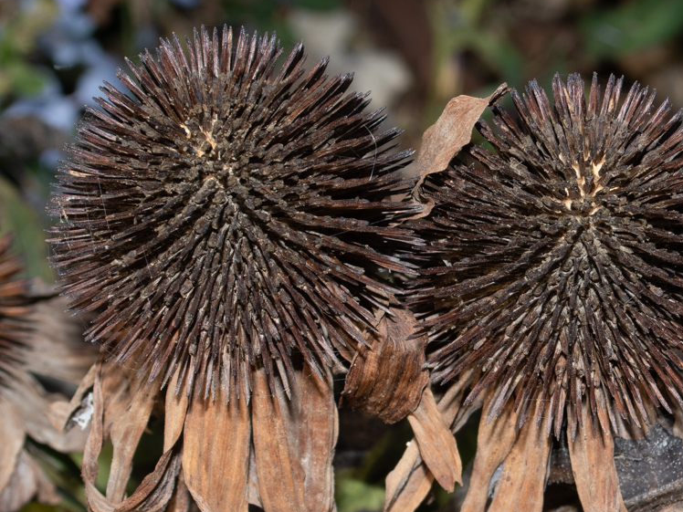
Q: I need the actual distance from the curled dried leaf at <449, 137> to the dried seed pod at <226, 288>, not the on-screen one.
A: 2.8cm
